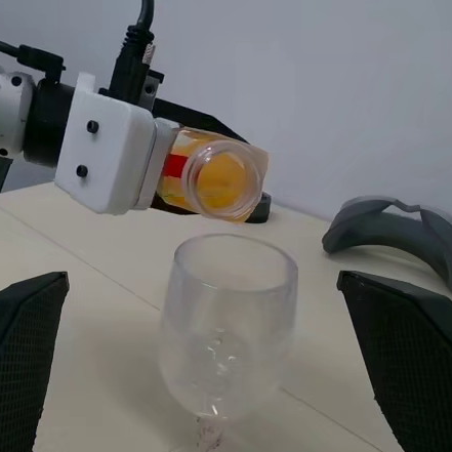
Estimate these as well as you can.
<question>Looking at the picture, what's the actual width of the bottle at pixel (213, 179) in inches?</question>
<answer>about 1.9 inches</answer>
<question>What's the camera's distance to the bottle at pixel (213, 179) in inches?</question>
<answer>about 7.3 inches</answer>
